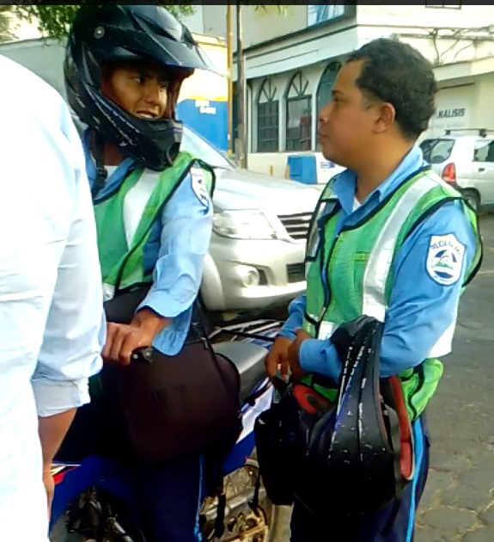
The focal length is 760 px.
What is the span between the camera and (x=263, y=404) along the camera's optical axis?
258 centimetres

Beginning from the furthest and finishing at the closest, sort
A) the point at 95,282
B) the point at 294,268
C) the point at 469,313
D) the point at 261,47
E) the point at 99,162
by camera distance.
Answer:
the point at 261,47, the point at 469,313, the point at 294,268, the point at 99,162, the point at 95,282

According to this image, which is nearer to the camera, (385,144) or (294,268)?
(385,144)

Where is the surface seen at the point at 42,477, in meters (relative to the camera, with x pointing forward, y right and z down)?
(1.19, -0.32, 0.32)

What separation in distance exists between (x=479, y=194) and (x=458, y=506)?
11921mm

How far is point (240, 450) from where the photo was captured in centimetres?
244

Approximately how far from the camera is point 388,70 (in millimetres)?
1825

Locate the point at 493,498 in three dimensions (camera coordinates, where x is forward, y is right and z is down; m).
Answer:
(3.57, 1.16, 1.07)

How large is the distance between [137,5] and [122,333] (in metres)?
0.93

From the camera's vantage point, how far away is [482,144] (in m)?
14.6

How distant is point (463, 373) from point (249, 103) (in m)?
20.1

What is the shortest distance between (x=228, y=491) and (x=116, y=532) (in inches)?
19.3

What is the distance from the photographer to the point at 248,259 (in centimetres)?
570

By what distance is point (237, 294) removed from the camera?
5648mm

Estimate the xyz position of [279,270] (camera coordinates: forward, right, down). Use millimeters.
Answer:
(5785, 248, -3)

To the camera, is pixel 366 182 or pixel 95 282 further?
pixel 366 182

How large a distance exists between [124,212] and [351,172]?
588mm

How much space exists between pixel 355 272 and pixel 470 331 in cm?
498

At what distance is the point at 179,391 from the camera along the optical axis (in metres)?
1.94

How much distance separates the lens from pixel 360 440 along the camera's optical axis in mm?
1669

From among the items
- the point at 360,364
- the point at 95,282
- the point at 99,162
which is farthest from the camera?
the point at 99,162

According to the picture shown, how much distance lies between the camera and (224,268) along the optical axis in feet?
18.7

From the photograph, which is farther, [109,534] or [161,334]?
[109,534]
